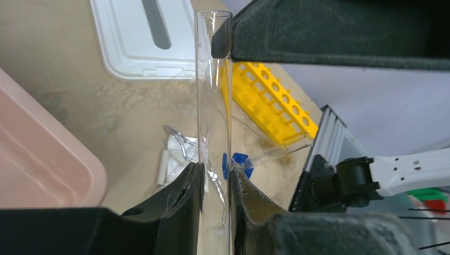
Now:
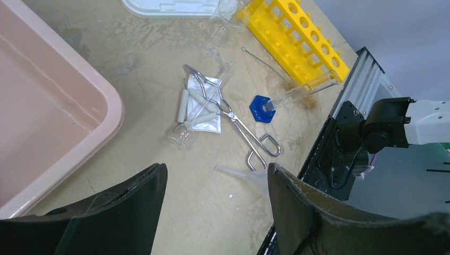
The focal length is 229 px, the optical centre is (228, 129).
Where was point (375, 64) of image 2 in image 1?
[338, 120]
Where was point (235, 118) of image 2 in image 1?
[216, 177]
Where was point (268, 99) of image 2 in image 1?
[247, 157]
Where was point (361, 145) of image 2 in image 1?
[335, 198]
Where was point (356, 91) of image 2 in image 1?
[324, 145]
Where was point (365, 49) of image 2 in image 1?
[328, 107]
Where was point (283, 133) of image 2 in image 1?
[262, 189]
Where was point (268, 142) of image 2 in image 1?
hidden
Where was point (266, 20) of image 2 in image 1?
[241, 83]
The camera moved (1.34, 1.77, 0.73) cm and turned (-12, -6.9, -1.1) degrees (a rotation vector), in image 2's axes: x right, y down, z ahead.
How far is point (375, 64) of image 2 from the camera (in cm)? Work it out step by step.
In image 1: (338, 120)
Lens distortion: small
Corrected for the turn = (338, 120) rotated by (12, 6.9, 1.1) degrees = (379, 71)
Parallax in y = 71 - 64 = 7 px, too small to triangulate
Depth by eye ~ 64.4 cm
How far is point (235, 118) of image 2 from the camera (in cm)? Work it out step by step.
In image 1: (216, 177)
Lens distortion: small
Corrected for the turn = (216, 177) rotated by (12, 6.9, 1.1) degrees = (243, 128)
Parallax in y = 128 - 118 = 10 px
Pixels from centre = 128 - 129 = -1 px
Depth = (focal length * move down - pixels from centre * move ahead) / parallax = (229 * 1.77 - (-1) * 0.73) / 10 = (405.33 - (-0.73)) / 10 = 406.06 / 10 = 40.6 cm
